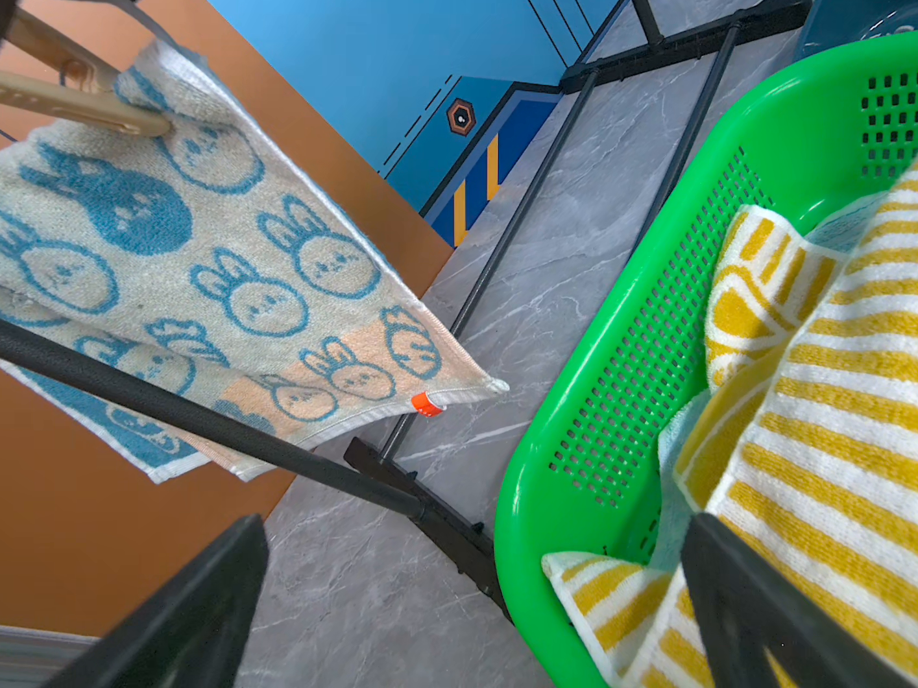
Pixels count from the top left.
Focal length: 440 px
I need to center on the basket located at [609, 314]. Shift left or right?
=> Right.
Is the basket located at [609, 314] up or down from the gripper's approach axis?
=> Down.
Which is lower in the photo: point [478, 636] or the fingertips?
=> Point [478, 636].
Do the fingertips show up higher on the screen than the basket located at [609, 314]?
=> No.
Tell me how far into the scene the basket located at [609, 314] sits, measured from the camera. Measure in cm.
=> About 27.7 cm.
